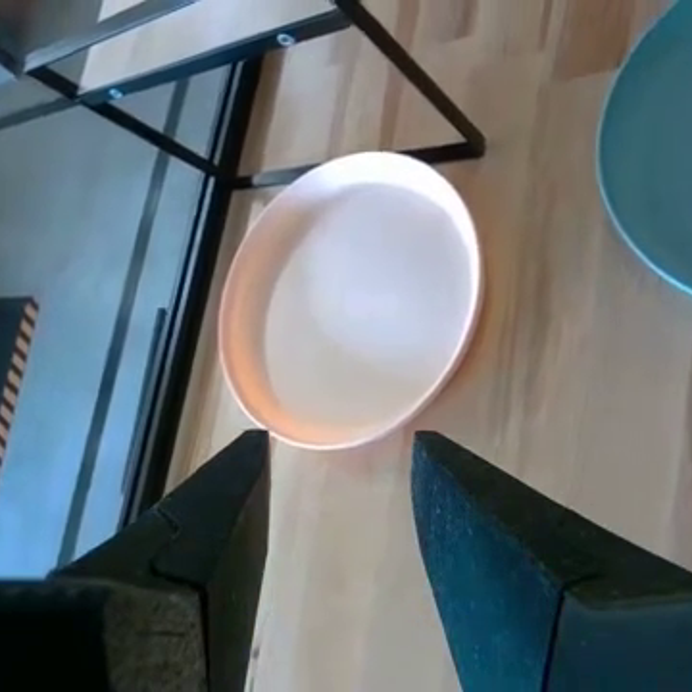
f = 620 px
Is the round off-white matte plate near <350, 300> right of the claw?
yes
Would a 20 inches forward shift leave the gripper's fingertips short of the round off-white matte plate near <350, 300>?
no
